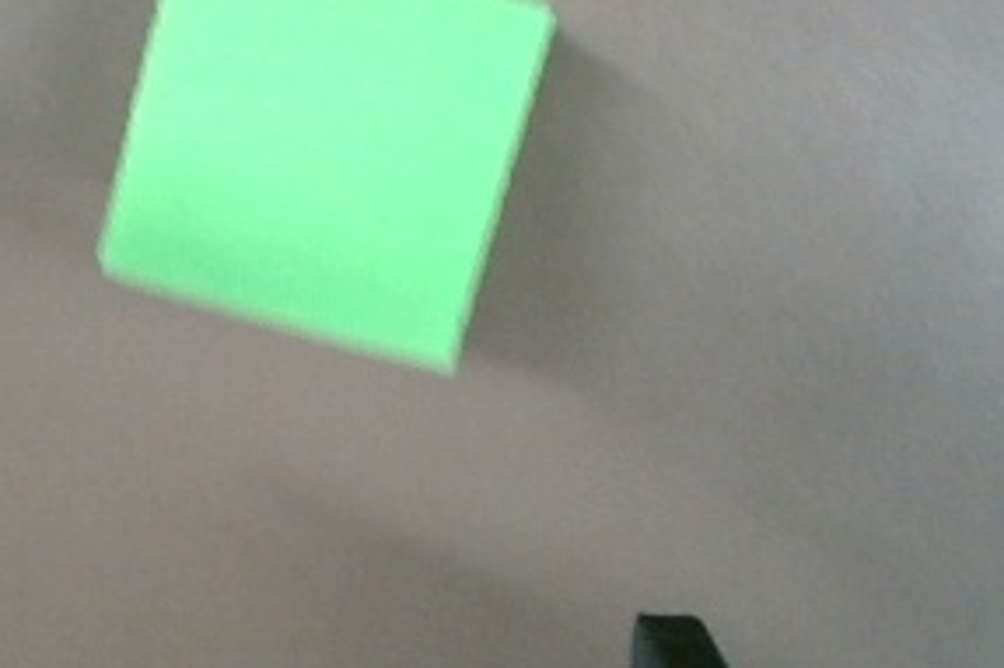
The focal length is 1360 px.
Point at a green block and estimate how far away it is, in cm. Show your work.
Pixel: (327, 120)
Edges: (139, 92), (501, 188)
Size in pixels = sqrt((501 - 139)^2 + (188 - 92)^2) = 375 px
Physical size: about 6.0 cm
Distance = focal length * physical size / size in pixels = 1360 * 6.0 / 375 = 21.8 cm
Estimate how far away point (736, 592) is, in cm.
28.7
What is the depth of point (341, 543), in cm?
29.1
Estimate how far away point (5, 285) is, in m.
0.29
